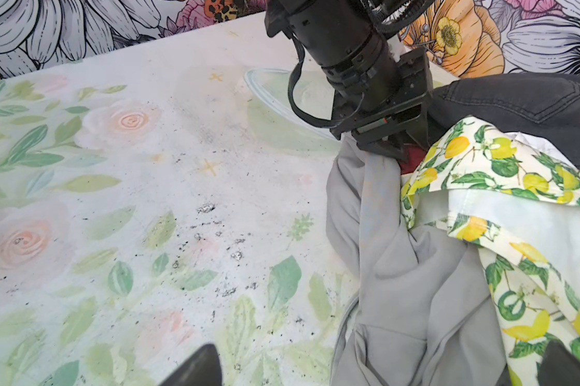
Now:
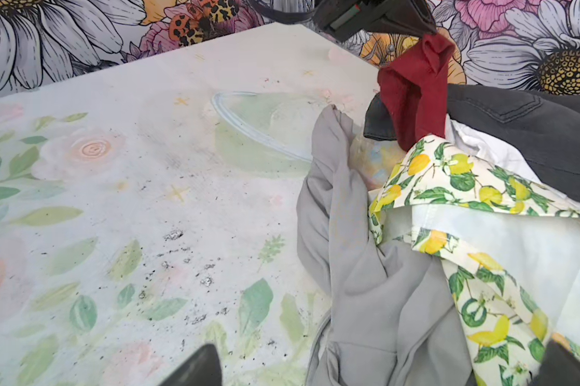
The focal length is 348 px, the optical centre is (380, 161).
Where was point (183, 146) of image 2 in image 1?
[217, 121]
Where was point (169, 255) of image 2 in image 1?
[202, 227]
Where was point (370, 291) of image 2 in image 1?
[401, 276]
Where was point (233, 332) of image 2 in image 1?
[261, 307]
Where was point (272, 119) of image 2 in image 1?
[303, 97]
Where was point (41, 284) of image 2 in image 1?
[82, 248]
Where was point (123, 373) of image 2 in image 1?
[156, 339]
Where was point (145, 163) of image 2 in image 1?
[179, 137]
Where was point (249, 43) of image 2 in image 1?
hidden
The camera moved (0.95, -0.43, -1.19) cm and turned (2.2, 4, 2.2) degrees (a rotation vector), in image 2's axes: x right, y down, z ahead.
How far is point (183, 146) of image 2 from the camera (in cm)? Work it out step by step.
In image 1: (217, 121)
Lens distortion: small
With the camera's turn undone = (217, 121) rotated by (-2.2, -4, -2.2) degrees = (186, 140)
Disparity in y = 140 - 146 = -6 px, too small to triangulate
Depth ≈ 47.6 cm
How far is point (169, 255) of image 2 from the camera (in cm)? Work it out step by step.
In image 1: (202, 227)
Lens distortion: small, but non-square pixels can throw off triangulation
Depth ≈ 36.6 cm
